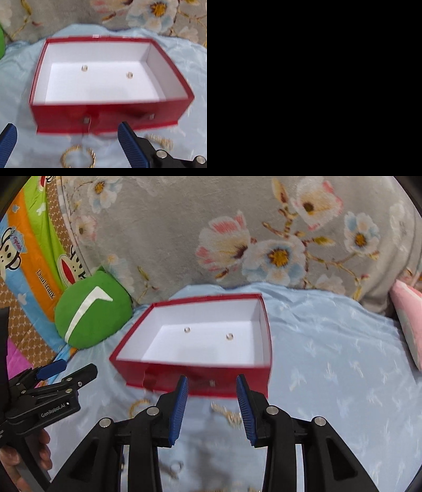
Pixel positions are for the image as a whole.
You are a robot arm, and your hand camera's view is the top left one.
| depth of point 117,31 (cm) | 53.8 |
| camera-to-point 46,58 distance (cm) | 39.0 |
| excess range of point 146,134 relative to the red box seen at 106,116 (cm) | 4.7 |
